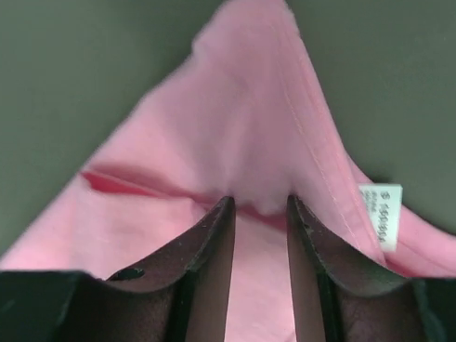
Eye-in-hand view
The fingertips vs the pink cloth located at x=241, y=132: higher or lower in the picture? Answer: The fingertips are lower in the picture.
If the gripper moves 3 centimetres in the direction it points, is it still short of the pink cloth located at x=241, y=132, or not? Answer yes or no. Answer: no
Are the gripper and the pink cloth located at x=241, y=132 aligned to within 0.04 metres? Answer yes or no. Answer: yes
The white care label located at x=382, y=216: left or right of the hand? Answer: I'd say right.
